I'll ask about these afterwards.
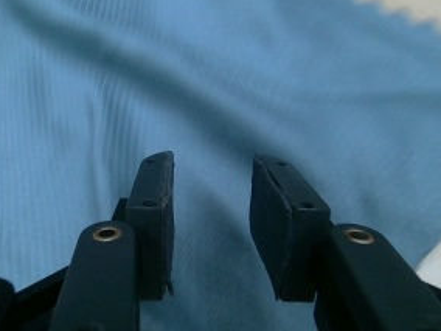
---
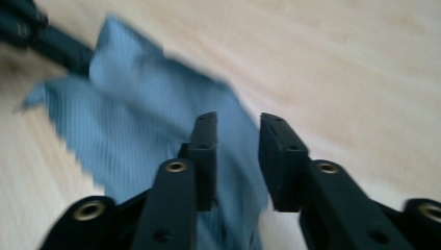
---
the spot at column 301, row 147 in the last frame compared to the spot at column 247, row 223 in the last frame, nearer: spot at column 301, row 147 in the last frame
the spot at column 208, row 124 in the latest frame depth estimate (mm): 93
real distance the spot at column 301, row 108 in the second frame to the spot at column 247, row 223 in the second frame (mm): 102
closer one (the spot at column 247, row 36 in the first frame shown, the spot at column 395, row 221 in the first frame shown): spot at column 395, row 221 in the first frame shown
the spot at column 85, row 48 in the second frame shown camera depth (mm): 182
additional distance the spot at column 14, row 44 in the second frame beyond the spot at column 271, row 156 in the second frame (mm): 78
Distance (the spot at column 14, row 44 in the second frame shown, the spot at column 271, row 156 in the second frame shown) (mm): 197
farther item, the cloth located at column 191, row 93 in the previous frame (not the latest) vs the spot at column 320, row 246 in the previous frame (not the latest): cloth located at column 191, row 93 in the previous frame (not the latest)
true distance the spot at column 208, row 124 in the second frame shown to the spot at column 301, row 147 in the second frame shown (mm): 37
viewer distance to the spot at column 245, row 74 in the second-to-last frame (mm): 147
